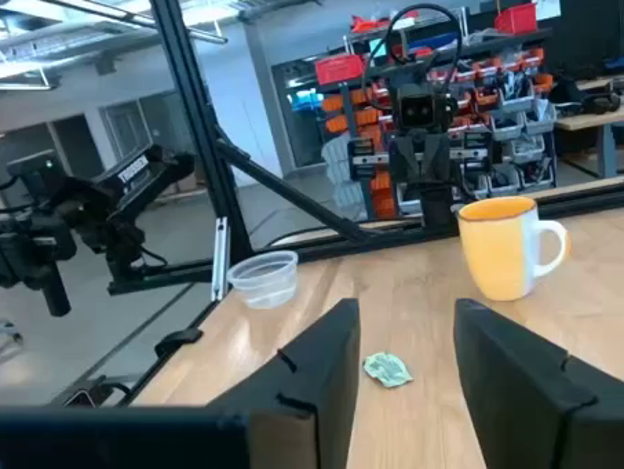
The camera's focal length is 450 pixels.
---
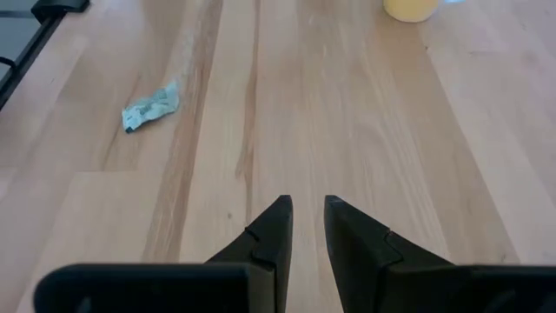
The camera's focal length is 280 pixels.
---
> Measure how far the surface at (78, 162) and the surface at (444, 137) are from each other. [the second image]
Straight-line distance, the surface at (78, 162) to the surface at (444, 137): 0.31 metres.
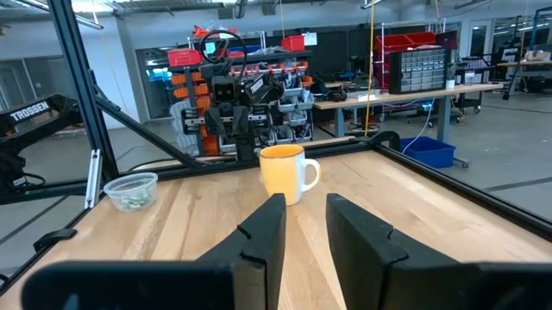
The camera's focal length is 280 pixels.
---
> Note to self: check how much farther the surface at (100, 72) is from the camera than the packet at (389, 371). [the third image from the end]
The distance from the camera to the surface at (100, 72) exceeds that to the packet at (389, 371) by 5.15 metres.
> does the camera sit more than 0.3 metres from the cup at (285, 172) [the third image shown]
yes
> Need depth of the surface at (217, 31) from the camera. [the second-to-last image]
The distance between the lens and the surface at (217, 31) is 0.32 metres.
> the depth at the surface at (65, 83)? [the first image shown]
Along the camera's viewing axis, the surface at (65, 83) is 5.56 metres out.
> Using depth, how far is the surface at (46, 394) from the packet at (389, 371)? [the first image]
distance from the surface at (46, 394) to the packet at (389, 371) is roughly 2.85 metres
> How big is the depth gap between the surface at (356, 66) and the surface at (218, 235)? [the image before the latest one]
The depth of the surface at (356, 66) exceeds that of the surface at (218, 235) by 0.10 metres.
